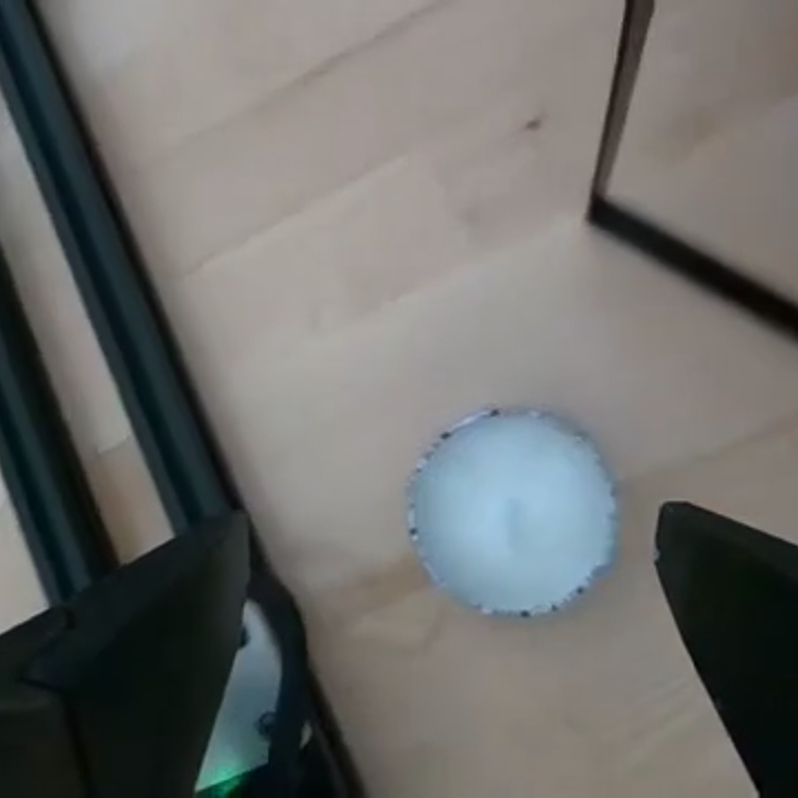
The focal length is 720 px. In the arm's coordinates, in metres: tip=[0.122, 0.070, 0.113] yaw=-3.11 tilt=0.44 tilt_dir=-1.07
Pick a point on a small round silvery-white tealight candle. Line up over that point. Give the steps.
Small round silvery-white tealight candle: pixel (508, 510)
Spot straight below the gripper: (489, 486)
Error right in the picture ≈ 0.006 m
Error up in the picture ≈ -0.007 m
Picture right, in the arm's axes = (cos(yaw), sin(yaw)) = (cos(-3.11), sin(-3.11)) = (-1.000, -0.032)
Picture up, in the arm's axes = (-sin(yaw), cos(yaw)) = (0.032, -1.000)
Move = error right × picture right + error up × picture up = 0.006 × (-1.000, -0.032) + (-0.007) × (0.032, -1.000) = (-0.006, 0.007) m
Target = tip + move = (0.122, 0.070) + (-0.006, 0.007) = (0.116, 0.077) m
Distance to move = √((-0.006)² + 0.007²) = 0.009 m
Already lined up (within 0.02 m)? 0.009 < 0.02, so yes
